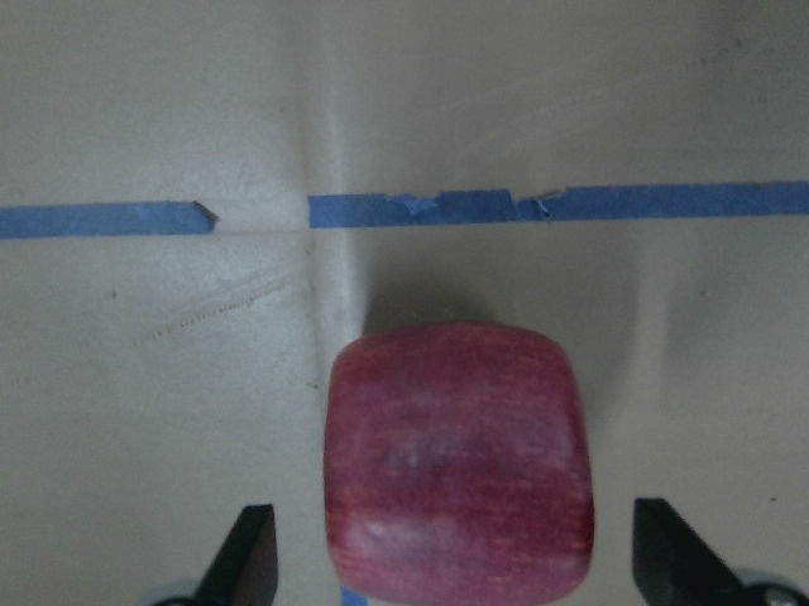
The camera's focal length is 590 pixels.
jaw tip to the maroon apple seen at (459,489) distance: 3 centimetres.
